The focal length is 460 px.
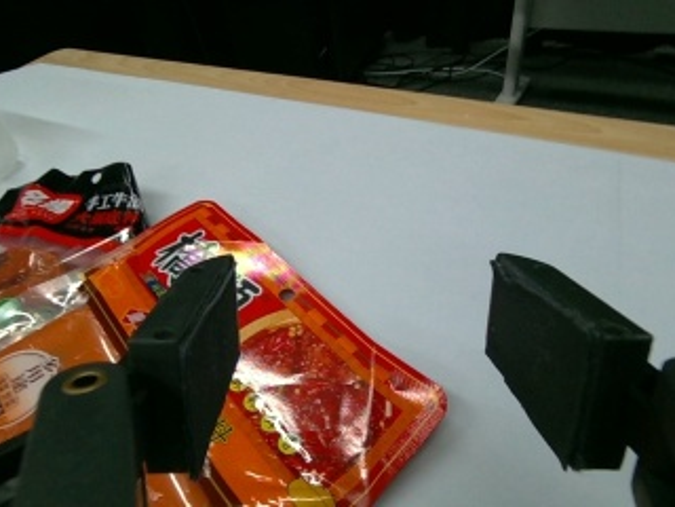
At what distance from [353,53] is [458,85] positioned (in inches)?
16.75

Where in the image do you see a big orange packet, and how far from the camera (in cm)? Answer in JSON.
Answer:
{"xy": [300, 370], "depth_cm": 19.1}

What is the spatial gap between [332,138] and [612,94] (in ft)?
5.363

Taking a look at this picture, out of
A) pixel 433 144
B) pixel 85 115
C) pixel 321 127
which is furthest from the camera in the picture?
pixel 85 115

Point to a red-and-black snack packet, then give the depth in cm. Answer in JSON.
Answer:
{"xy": [53, 224], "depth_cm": 26.7}

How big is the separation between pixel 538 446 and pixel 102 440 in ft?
0.530

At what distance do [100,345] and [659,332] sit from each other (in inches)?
9.47

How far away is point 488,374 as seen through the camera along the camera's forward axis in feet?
0.630

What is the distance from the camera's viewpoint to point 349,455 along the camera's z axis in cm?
16.5

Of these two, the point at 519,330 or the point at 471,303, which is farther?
the point at 471,303

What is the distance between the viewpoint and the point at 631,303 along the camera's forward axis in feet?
0.682

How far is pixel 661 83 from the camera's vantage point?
62.99 inches

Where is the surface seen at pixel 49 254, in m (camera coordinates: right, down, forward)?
(-0.160, 0.001, 0.249)

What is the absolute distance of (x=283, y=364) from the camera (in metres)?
0.194

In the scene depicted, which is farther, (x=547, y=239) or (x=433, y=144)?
(x=433, y=144)

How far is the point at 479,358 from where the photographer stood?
7.78 inches

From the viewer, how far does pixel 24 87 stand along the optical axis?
491 millimetres

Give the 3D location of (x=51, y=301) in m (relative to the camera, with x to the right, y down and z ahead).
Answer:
(-0.145, 0.024, 0.227)

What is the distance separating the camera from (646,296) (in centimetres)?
21.0
